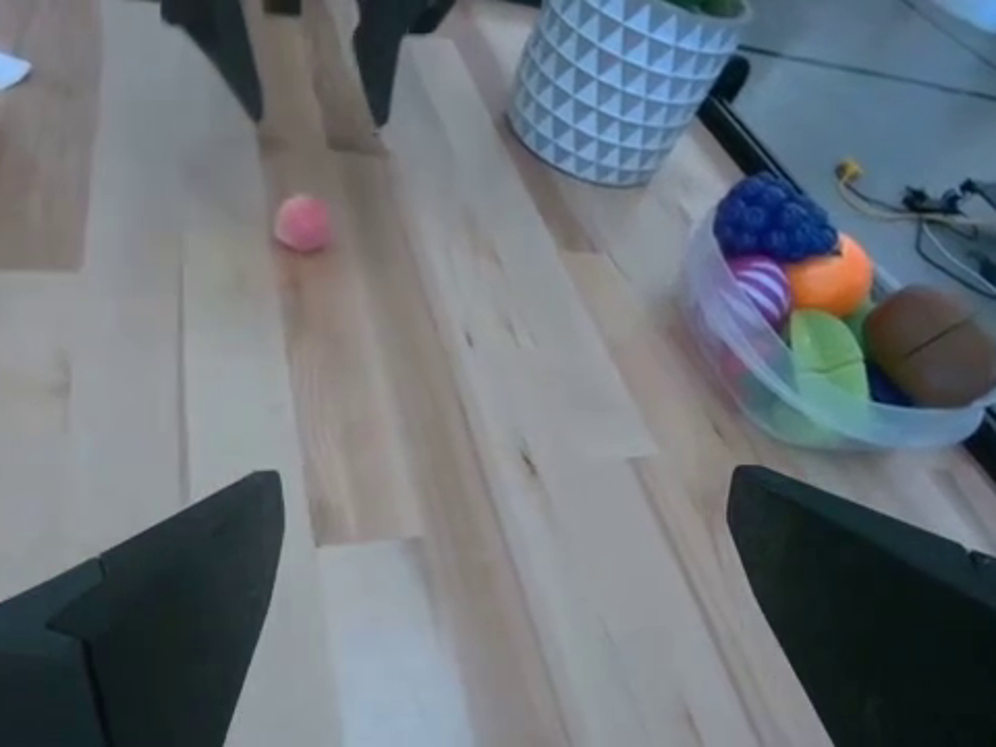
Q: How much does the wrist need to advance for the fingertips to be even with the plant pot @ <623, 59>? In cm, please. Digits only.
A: 36.3
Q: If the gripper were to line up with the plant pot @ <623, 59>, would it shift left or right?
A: right
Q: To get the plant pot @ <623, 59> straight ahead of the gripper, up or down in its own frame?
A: up
